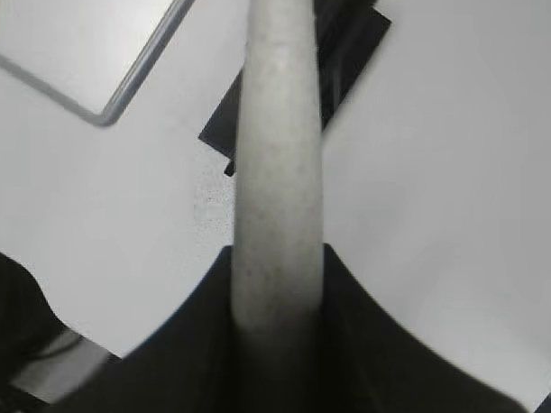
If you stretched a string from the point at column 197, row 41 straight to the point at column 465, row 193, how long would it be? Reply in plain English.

The Euclidean distance from the point at column 197, row 41 to the point at column 465, row 193 measures 24.3 cm.

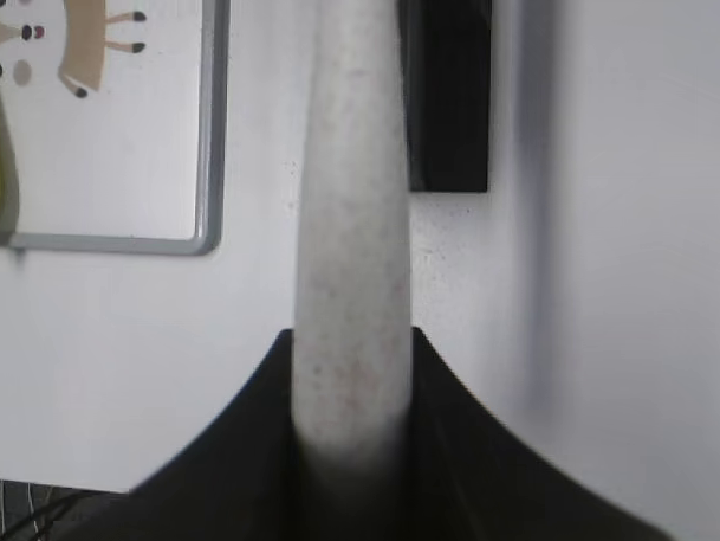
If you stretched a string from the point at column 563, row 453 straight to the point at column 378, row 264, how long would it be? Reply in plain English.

The Euclidean distance from the point at column 563, row 453 to the point at column 378, row 264 measures 22.8 cm.

